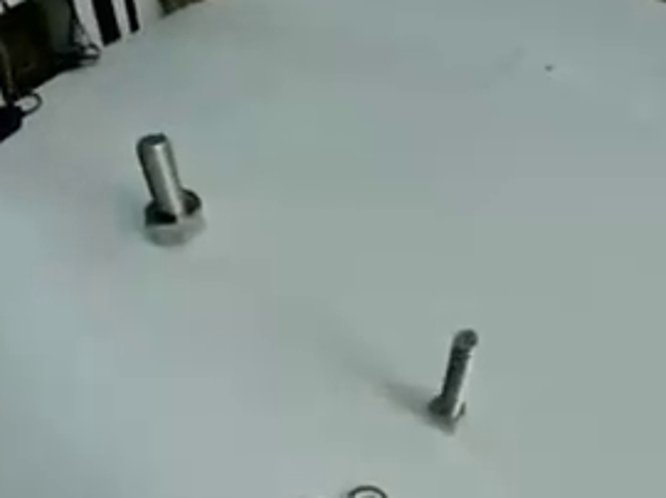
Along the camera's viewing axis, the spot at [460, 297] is 27 cm out.
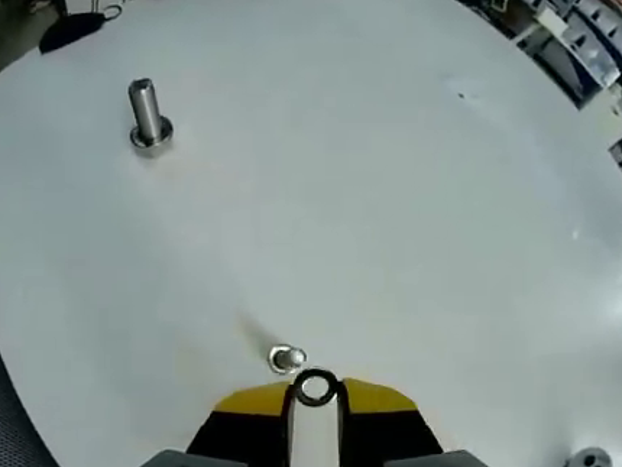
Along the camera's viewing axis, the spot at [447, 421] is 18 cm out.
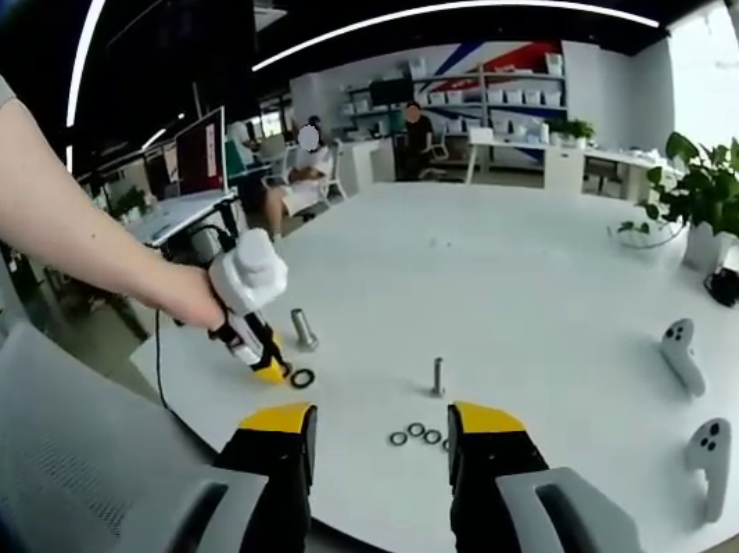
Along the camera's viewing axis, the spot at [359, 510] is 21 cm out.
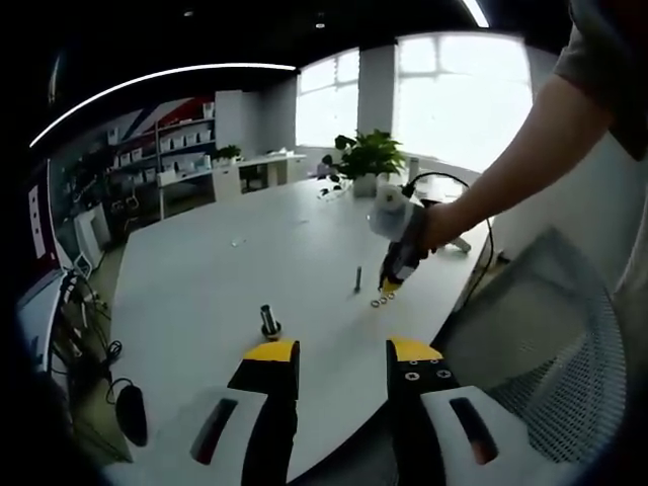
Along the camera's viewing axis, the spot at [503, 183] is 21 cm out.
